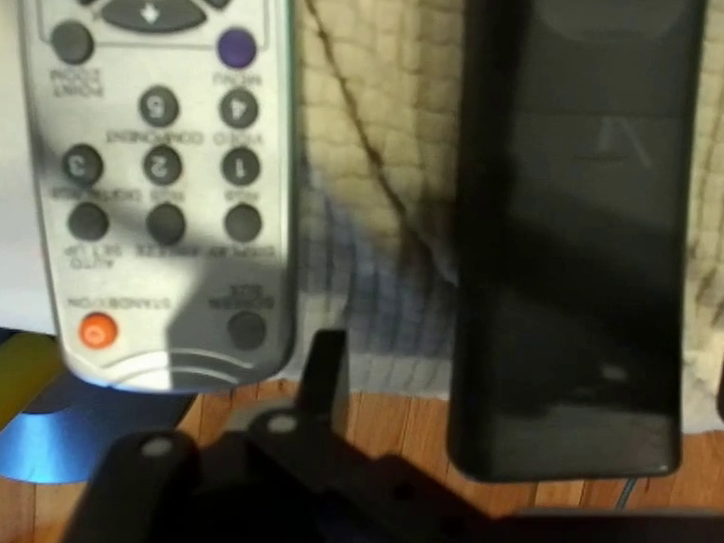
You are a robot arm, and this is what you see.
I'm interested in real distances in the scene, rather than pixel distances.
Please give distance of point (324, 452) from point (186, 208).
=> 6 cm.
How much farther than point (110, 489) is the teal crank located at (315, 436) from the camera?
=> I can't spot any teal crank.
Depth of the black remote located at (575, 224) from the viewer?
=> 14 cm.
